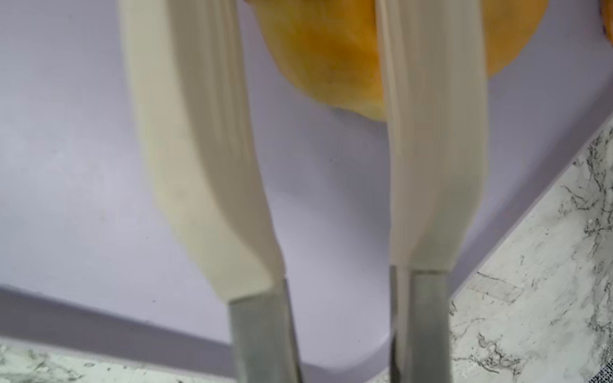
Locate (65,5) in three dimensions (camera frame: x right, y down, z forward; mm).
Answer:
(-55, -41, 99)

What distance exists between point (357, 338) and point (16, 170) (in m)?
0.151

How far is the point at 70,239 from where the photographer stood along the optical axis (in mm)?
124

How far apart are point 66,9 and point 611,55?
20.4cm

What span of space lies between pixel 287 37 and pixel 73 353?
4.52 inches

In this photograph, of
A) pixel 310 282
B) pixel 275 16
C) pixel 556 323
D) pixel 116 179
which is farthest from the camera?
pixel 556 323

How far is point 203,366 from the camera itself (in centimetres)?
15.5

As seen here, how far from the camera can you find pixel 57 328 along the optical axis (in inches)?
5.12

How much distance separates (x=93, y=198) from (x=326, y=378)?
135 mm

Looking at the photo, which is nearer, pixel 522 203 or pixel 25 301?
pixel 25 301

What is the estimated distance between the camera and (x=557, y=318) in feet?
0.861

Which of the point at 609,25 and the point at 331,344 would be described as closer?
the point at 609,25

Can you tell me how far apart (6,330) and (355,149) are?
119 mm

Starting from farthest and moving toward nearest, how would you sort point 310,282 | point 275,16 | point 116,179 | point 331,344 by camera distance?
point 331,344
point 310,282
point 116,179
point 275,16

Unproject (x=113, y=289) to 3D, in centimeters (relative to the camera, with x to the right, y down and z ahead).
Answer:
(-6.4, 3.2, 13.6)

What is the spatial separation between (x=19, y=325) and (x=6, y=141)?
5.3 centimetres

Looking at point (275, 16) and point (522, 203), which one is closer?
point (275, 16)

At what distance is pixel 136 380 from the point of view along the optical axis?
162 millimetres

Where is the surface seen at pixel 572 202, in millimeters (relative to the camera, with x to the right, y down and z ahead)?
(161, 6, 200)

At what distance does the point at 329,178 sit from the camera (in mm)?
140

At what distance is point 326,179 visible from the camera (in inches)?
5.52

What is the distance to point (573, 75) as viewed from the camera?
15.1 cm

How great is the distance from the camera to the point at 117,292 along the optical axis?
0.137 meters
